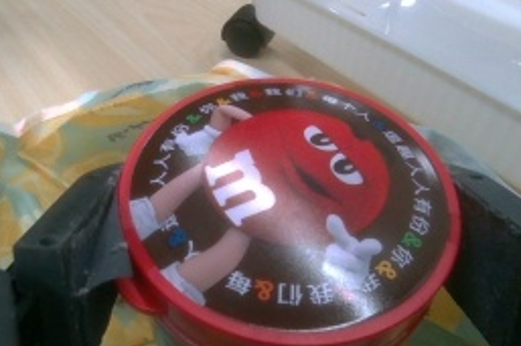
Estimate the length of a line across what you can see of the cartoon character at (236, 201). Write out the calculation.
True span ~ 4.6 cm
Edge pixels: (132, 211), (386, 188)
Span in the image = sqrt((386 - 132)**2 + (211 - 188)**2) = 255 px
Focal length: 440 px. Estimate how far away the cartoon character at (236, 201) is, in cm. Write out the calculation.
Distance = focal length * true span / span in the image = 440 * 4.6 / 255 = 7.9 cm
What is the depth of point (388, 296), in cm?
6.7
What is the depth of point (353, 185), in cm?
8.1
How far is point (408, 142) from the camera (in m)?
0.090
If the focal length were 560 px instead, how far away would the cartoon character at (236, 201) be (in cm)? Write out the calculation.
Distance = focal length * true span / span in the image = 560 * 4.6 / 255 = 10.1 cm
